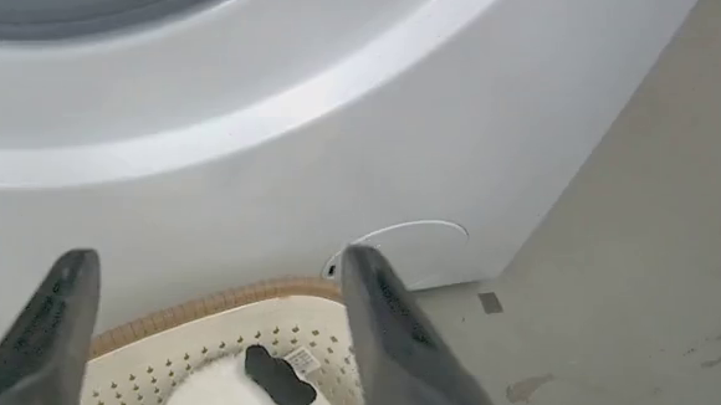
Estimate the real-world distance between the open washing machine seen at column 67, row 123 and the basket seen at column 142, row 383. (in cm) Round it. Digits only.
=> 18
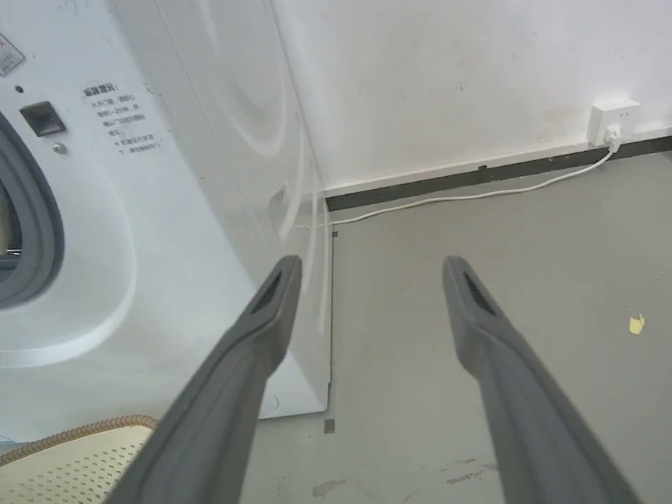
Estimate the real-world distance between the wall socket seen at column 614, row 117 and the spot at pixel column 256, row 374. (in cm) Round it. Digits only.
=> 96
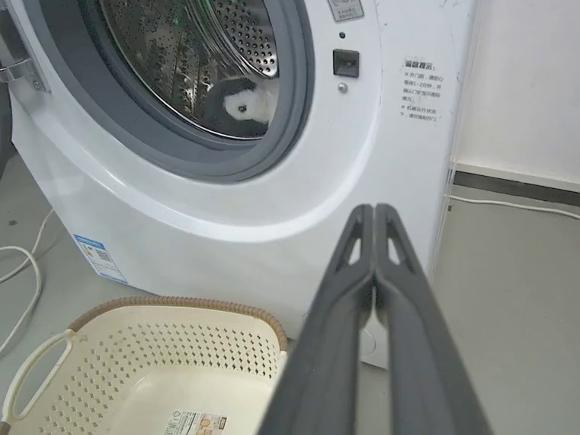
Estimate the real-world distance between the spot at pixel column 294, row 53 and the plush toy seen at column 246, row 107. (in cm) Round it. Digits only.
=> 28
